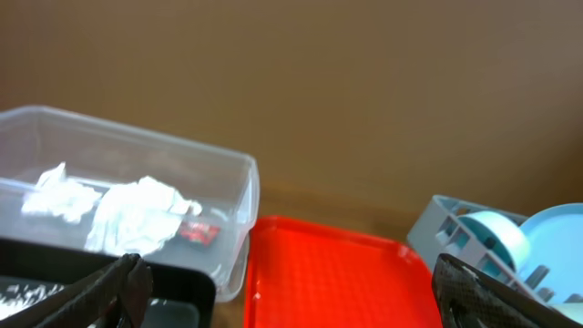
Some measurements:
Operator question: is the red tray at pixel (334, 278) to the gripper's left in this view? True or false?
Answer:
false
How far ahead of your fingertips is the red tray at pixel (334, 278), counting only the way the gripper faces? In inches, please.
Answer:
about 9.3 in
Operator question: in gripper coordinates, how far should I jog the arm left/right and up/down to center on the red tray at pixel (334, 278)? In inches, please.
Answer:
2.4 in right, 10.1 in down
